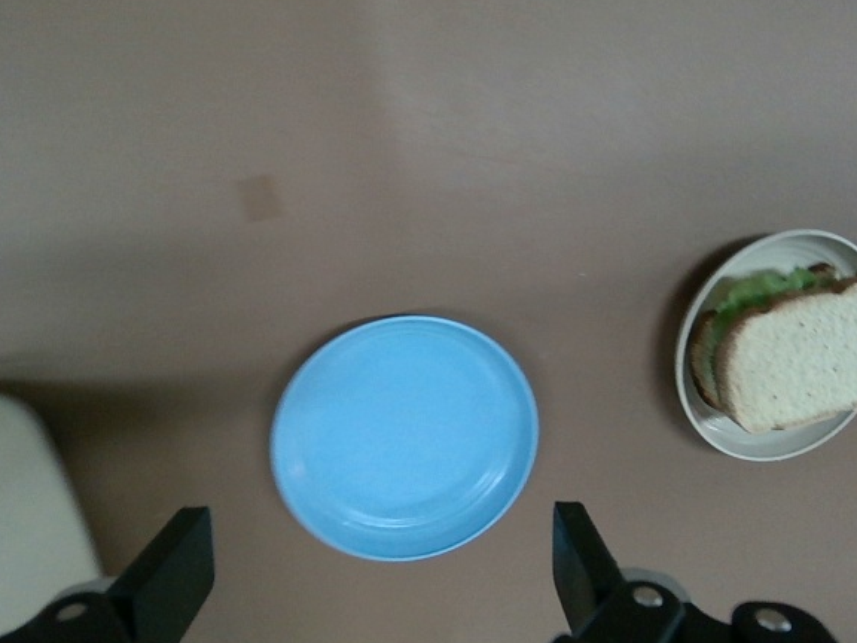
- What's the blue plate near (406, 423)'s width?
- 0.202 m
